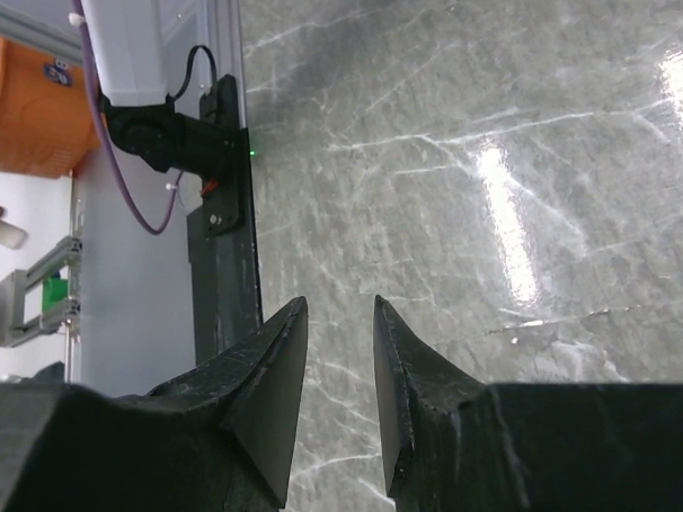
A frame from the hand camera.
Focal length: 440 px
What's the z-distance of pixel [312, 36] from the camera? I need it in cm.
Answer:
46.4 cm.
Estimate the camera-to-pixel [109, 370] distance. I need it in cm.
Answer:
69.1 cm.
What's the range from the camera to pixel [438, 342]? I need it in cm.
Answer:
32.4 cm.
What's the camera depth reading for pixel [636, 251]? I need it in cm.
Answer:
24.7 cm.
